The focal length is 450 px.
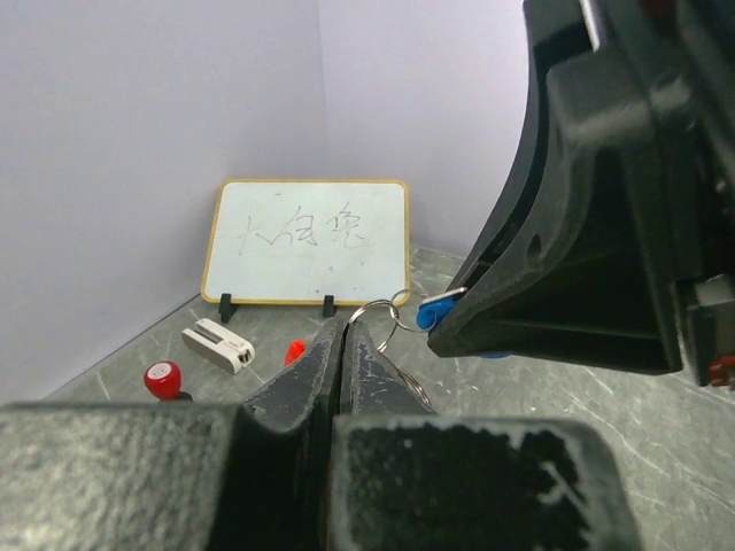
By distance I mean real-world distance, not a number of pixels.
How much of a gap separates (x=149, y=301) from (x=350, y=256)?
302mm

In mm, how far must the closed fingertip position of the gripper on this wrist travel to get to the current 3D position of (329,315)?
483

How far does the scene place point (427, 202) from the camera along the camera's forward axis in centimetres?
81.3

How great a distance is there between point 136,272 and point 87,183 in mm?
141

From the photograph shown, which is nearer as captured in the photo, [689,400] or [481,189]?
[689,400]

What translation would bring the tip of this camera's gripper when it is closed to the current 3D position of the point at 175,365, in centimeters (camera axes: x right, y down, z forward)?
(-20.3, 7.3, 32.2)

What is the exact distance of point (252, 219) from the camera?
27.14 inches

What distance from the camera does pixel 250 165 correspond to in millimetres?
742

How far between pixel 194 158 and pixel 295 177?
0.719ft

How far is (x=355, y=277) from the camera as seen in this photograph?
648mm

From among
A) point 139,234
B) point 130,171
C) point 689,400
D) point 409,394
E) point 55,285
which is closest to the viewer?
point 409,394

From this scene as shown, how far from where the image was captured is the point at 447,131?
73.0cm

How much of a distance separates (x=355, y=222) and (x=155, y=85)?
12.60 inches

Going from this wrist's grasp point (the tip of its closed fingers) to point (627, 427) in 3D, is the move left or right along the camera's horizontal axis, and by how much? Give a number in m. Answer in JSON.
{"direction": "right", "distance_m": 0.277}

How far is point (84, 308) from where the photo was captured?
572 millimetres

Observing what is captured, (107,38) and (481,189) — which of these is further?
(481,189)

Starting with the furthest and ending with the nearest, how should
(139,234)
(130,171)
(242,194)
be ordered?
(242,194) → (139,234) → (130,171)

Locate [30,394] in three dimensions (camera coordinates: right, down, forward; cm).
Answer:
(-40.8, 14.0, 53.9)

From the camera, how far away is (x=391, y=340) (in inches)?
23.62

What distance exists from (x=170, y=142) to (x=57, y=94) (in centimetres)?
14.7

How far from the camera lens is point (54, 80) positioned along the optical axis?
1.550 feet

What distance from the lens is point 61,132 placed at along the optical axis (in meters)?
0.492

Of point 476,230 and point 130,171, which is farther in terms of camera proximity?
point 476,230

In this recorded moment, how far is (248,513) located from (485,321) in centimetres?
11.1

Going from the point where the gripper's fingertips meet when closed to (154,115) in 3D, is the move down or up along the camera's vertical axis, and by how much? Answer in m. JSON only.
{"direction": "up", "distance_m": 0.230}

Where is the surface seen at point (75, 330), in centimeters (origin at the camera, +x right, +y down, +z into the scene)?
(-37.2, 6.6, 56.9)

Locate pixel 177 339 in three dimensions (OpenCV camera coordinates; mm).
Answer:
(-260, 83, 616)
